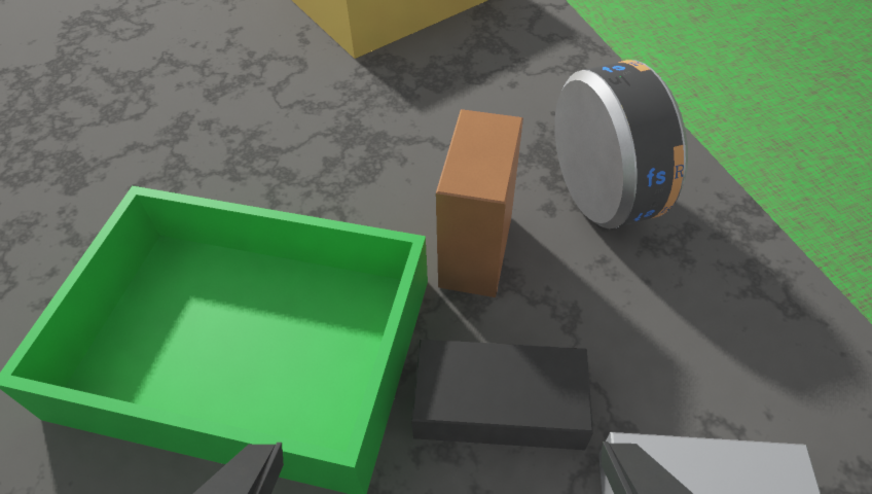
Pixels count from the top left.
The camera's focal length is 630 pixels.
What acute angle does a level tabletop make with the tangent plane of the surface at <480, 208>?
90 deg
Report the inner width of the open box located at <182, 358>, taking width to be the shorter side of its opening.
10.5cm
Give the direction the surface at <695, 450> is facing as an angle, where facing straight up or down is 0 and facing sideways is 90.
0 deg
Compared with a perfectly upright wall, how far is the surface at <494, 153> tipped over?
90 deg
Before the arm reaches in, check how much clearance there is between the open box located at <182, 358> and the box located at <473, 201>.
0.6cm
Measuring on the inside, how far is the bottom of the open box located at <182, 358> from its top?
3.4cm
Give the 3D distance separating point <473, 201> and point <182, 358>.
16.2cm
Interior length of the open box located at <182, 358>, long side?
14.9cm
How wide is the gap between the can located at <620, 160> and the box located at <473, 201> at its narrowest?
3.8cm
